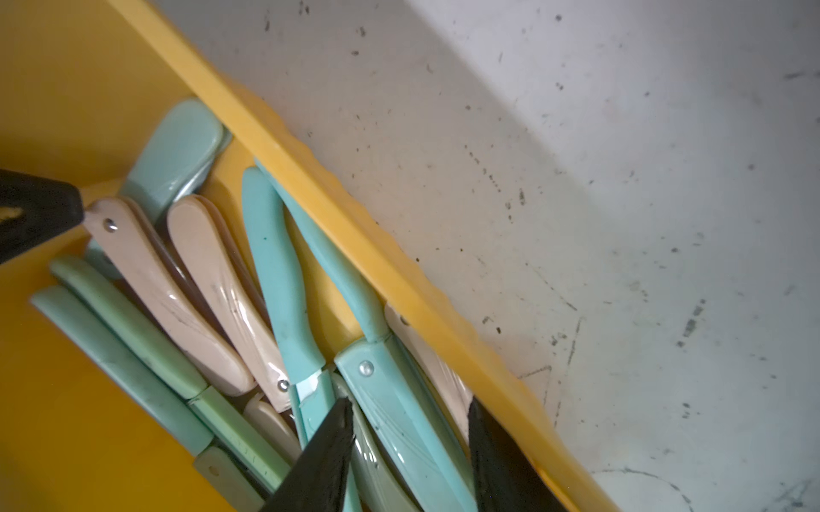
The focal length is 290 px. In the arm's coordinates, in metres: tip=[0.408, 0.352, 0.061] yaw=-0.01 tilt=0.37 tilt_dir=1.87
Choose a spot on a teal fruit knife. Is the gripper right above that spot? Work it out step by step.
Teal fruit knife: at (377, 376)
Going straight down, the gripper lands at: (415, 373)
Gap right in the picture ≈ -0.017 m
Gap up in the picture ≈ -0.003 m
Picture right, in the arm's axes = (cos(yaw), sin(yaw)) = (cos(-0.01), sin(-0.01)) = (1.000, -0.010)
Picture up, in the arm's axes = (-sin(yaw), cos(yaw)) = (0.010, 1.000)
Move = gap right * picture right + gap up * picture up = -0.017 * (1.000, -0.010) + (-0.003) * (0.010, 1.000) = (-0.017, -0.003) m
Target = tip + move = (0.408, 0.352) + (-0.017, -0.003) = (0.391, 0.349) m
Distance to move = sqrt((-0.017)^2 + (-0.003)^2) = 0.017 m
Lined up (within 0.02 m)? 0.017 < 0.02, so yes
